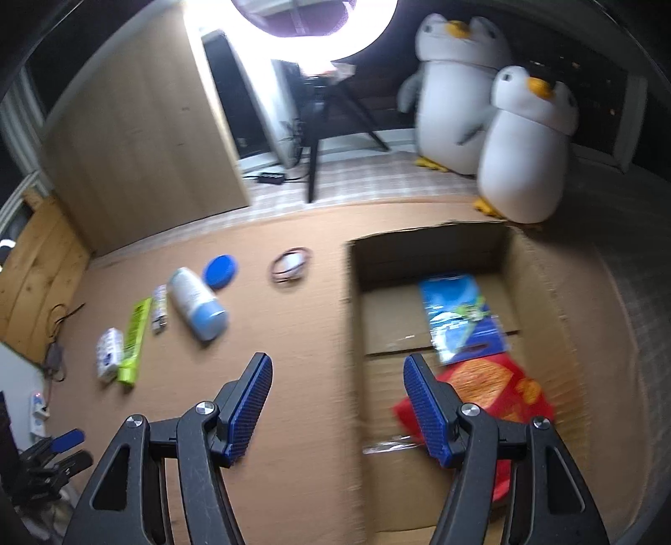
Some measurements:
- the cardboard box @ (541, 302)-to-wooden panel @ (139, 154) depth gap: 151 mm
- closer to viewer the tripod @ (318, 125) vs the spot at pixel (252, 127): The tripod @ (318, 125)
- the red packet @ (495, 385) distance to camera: 146 mm
